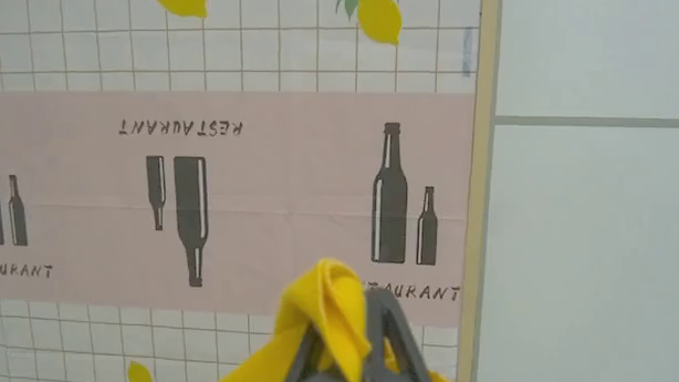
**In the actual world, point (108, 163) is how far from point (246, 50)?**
It's about 9.6 inches.

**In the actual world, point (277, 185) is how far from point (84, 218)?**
It's about 11.2 inches.

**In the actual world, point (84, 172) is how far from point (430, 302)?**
It's about 19.9 inches.

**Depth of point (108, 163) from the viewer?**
Roughly 29.8 inches.

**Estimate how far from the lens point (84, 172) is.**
Somewhere near 30.1 inches.

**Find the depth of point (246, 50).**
28.2 inches from the camera.

